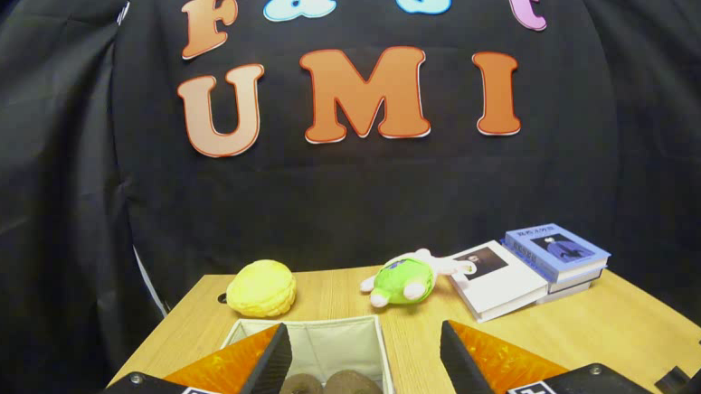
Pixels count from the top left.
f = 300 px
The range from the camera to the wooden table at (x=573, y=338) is 14.3 in.
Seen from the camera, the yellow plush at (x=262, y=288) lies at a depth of 23.0 in.
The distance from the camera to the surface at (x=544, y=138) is 32.2 in.
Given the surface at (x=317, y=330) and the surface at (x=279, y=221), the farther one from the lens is the surface at (x=279, y=221).
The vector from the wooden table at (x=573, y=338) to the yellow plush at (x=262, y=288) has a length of 25.1 in.
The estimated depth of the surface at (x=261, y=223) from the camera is 35.8 in.
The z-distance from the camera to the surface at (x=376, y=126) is 32.7 in.
